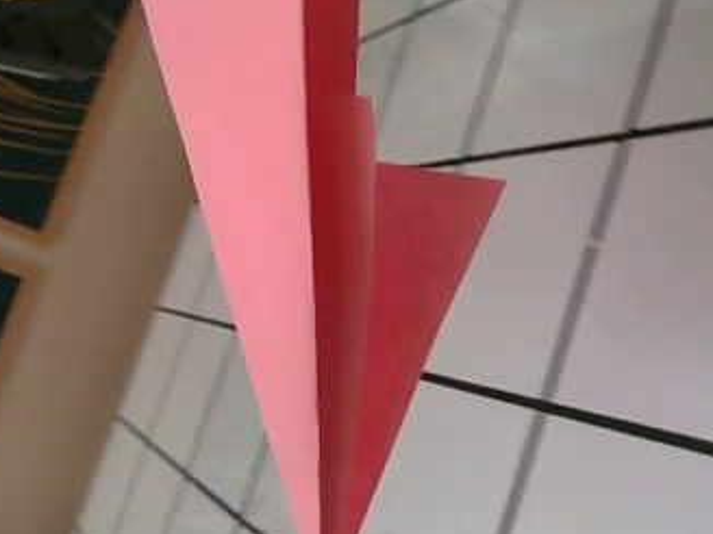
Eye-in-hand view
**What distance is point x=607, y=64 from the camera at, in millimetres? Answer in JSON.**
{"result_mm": 336}

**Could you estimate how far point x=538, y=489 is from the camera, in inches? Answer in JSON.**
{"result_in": 11.3}

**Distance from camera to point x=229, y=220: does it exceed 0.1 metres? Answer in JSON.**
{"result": true}

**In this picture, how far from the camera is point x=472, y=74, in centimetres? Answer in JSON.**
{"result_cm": 42.0}

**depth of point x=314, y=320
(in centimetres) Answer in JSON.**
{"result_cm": 14.4}

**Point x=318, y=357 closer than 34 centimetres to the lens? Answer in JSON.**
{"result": true}

